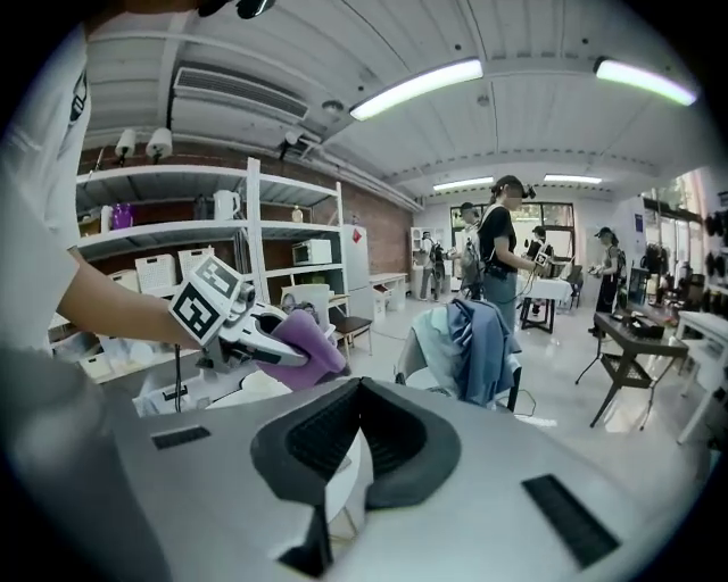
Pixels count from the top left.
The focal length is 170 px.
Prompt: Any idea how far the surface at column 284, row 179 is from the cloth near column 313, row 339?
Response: Measured point to point, the surface at column 284, row 179 and the cloth near column 313, row 339 are 168 centimetres apart.

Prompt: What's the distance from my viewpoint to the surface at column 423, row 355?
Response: The camera is separated from the surface at column 423, row 355 by 75 centimetres.

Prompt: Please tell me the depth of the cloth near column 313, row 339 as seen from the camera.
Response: The cloth near column 313, row 339 is at a depth of 23 centimetres.

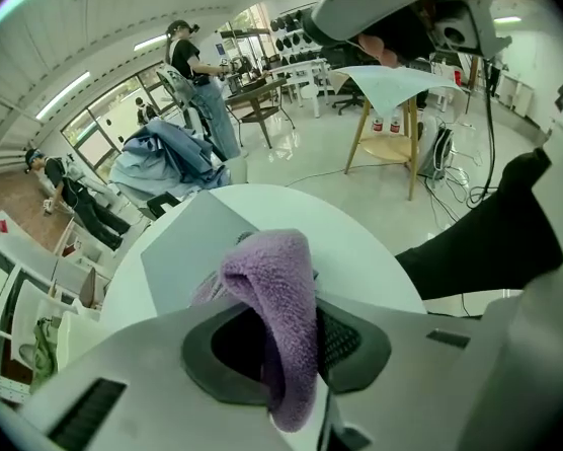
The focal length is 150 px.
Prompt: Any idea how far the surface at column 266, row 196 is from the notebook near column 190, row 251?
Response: Measured point to point, the surface at column 266, row 196 and the notebook near column 190, row 251 are 12 centimetres apart.

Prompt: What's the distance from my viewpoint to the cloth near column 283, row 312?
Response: The camera is separated from the cloth near column 283, row 312 by 6 centimetres.

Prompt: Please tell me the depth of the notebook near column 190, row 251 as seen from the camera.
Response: The notebook near column 190, row 251 is at a depth of 17 centimetres.

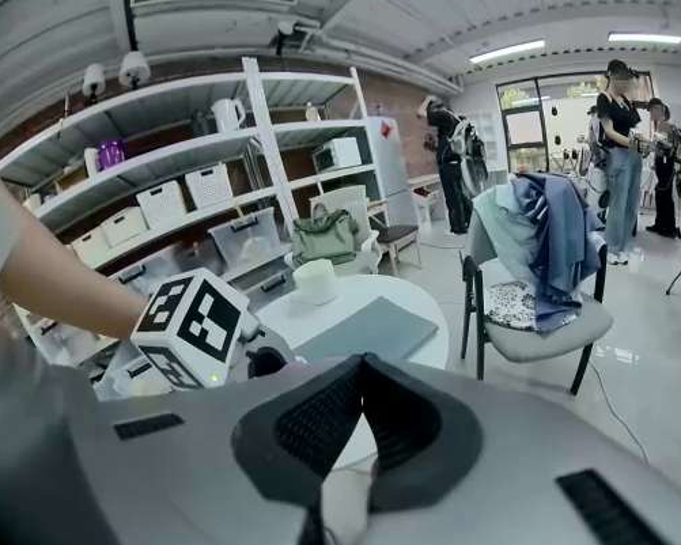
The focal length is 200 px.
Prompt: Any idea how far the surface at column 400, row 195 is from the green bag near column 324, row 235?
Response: Measured point to point, the surface at column 400, row 195 and the green bag near column 324, row 235 are 125 centimetres apart.

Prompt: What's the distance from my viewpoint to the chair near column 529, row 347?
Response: The camera is separated from the chair near column 529, row 347 by 40 centimetres.

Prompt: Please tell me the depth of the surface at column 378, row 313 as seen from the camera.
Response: The surface at column 378, row 313 is at a depth of 39 centimetres.

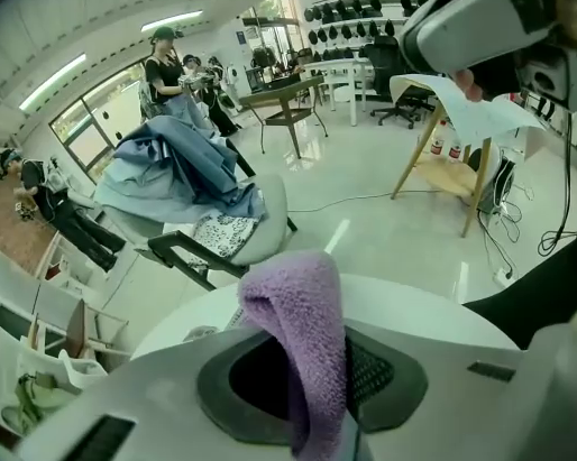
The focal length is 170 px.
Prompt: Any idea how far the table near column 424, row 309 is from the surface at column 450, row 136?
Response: Measured point to point, the table near column 424, row 309 and the surface at column 450, row 136 are 108 centimetres apart.

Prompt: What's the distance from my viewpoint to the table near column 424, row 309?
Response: The camera is separated from the table near column 424, row 309 by 10 centimetres.

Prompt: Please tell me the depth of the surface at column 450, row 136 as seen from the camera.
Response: The surface at column 450, row 136 is at a depth of 61 centimetres.

